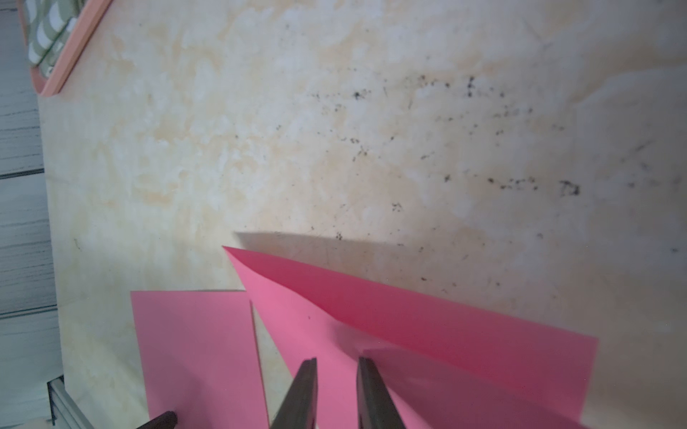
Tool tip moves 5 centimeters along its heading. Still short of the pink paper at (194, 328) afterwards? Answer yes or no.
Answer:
Yes
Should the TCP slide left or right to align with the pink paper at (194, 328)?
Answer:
Left
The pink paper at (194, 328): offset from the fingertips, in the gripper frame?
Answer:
Left: 11.9 centimeters, down: 6.9 centimeters and forward: 7.7 centimeters
